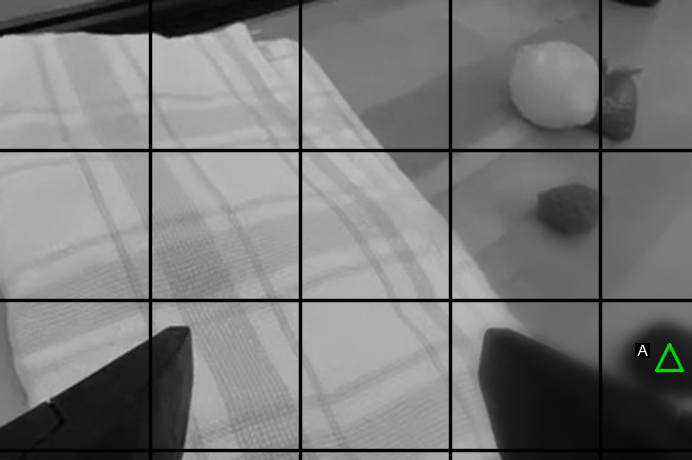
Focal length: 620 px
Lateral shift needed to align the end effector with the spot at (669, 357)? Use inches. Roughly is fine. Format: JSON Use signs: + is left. {"left_in": -5}
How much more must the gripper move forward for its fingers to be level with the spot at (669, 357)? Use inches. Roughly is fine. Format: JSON {"answer_in": 4}
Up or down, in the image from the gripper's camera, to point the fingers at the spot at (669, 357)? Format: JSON {"answer": "down"}
